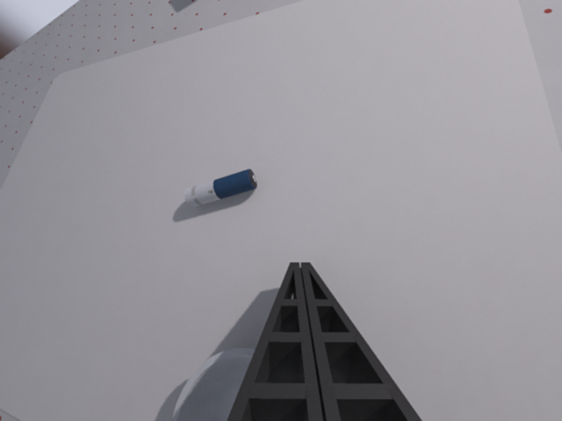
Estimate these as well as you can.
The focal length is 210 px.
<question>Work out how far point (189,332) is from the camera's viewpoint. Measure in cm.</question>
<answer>Point (189,332) sits about 13.0 centimeters away.</answer>
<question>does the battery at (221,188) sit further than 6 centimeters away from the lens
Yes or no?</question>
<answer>Yes.</answer>
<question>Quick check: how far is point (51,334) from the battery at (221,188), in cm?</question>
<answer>Roughly 18.4 centimeters.</answer>
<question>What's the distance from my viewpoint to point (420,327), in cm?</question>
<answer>Close to 9.7 centimeters.</answer>
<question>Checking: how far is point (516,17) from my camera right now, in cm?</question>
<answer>Roughly 12.5 centimeters.</answer>
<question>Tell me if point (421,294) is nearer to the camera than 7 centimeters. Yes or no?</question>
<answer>No.</answer>
